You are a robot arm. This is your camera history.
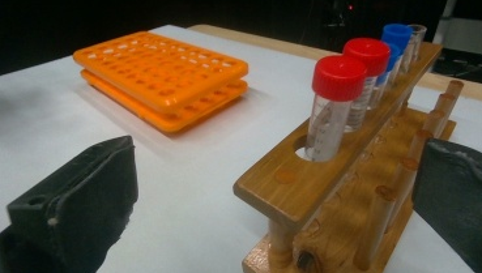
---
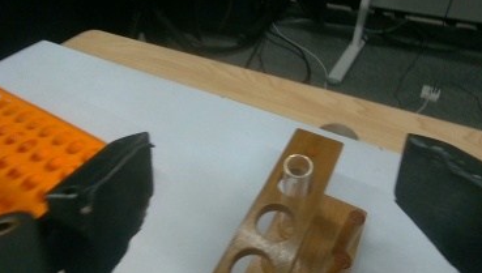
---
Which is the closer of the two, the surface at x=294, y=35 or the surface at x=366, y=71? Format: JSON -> {"answer": "surface at x=366, y=71"}
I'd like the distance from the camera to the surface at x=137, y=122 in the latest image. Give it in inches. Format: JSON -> {"answer_in": 13.9}
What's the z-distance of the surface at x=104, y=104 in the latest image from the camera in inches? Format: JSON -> {"answer_in": 15.1}
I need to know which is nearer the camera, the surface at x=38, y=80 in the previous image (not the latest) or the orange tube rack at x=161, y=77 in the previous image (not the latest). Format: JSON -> {"answer": "orange tube rack at x=161, y=77 in the previous image (not the latest)"}
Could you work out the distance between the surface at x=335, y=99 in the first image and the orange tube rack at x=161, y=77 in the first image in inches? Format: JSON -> {"answer_in": 9.8}
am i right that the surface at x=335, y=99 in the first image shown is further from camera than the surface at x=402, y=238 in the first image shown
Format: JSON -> {"answer": false}
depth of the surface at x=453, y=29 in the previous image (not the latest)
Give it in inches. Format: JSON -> {"answer_in": 53.5}
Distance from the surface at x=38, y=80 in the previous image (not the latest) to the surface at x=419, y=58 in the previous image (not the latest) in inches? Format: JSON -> {"answer_in": 20.6}
